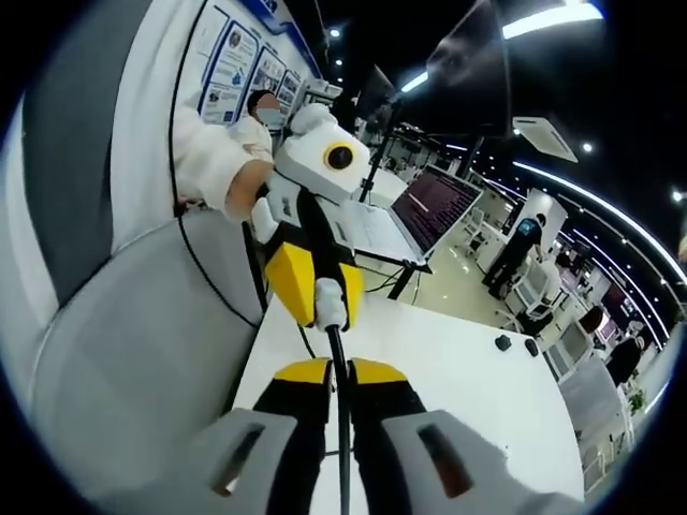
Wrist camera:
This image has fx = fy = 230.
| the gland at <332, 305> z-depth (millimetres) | 128 |
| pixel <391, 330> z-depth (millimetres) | 535 |
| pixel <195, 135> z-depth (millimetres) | 219 |
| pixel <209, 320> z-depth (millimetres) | 285 |
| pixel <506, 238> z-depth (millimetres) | 3341 |
